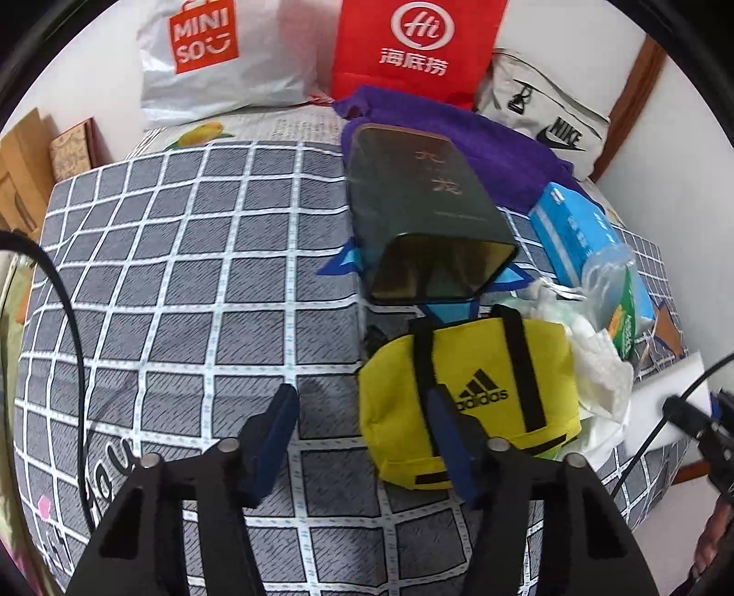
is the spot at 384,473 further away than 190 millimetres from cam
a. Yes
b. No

b

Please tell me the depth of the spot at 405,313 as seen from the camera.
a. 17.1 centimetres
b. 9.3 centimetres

a

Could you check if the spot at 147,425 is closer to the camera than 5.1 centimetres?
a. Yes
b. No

b

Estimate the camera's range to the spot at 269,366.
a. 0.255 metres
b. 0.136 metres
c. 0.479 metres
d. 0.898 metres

b

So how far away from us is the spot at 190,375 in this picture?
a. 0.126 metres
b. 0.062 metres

a

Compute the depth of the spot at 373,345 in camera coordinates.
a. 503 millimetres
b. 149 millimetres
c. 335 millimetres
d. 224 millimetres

b

